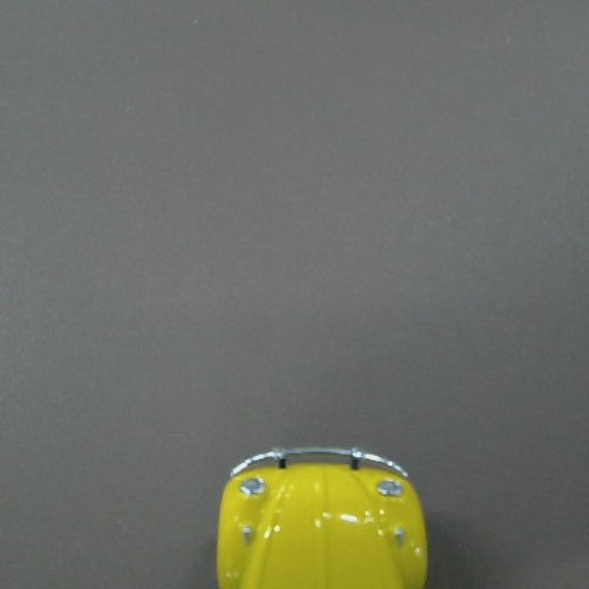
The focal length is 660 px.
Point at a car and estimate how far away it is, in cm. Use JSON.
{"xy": [320, 555], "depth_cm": 13.1}
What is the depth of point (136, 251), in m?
0.222
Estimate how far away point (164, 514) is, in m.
0.195
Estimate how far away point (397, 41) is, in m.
0.248
